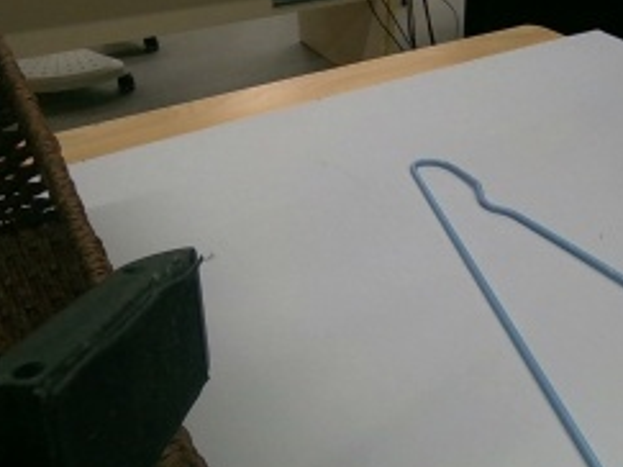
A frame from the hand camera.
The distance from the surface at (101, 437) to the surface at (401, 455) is 19.8 cm.
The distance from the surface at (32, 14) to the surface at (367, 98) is 103.2 cm.
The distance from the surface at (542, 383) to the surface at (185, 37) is 216.9 cm.
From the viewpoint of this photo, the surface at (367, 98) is 51.4 cm away.
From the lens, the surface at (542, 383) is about 26.3 cm away.
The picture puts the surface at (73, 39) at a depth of 132.5 cm.
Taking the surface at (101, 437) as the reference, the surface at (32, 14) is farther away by 119.5 cm.
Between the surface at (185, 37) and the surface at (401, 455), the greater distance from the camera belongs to the surface at (185, 37).
